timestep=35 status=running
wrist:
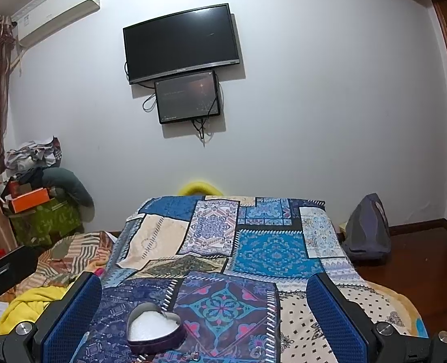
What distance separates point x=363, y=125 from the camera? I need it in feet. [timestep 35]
4.9
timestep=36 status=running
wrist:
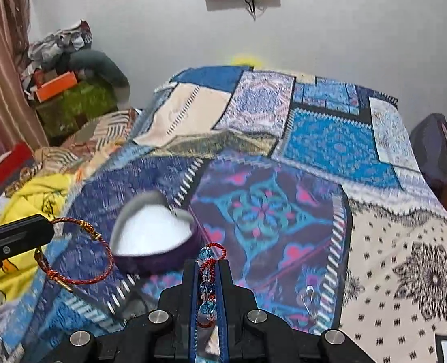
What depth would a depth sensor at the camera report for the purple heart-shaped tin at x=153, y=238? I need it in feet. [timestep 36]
0.9
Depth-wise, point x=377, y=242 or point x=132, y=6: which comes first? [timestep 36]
point x=377, y=242
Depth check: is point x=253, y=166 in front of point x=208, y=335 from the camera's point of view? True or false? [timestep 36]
false
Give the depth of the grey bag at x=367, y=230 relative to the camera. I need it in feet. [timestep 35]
4.5
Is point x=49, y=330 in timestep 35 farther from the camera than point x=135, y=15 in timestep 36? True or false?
false
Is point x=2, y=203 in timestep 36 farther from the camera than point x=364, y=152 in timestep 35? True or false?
false
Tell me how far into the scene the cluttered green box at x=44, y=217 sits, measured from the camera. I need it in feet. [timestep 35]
4.6
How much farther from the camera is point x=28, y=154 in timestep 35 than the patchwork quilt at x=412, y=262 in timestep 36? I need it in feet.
4.1
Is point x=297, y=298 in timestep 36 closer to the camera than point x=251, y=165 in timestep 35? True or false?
true
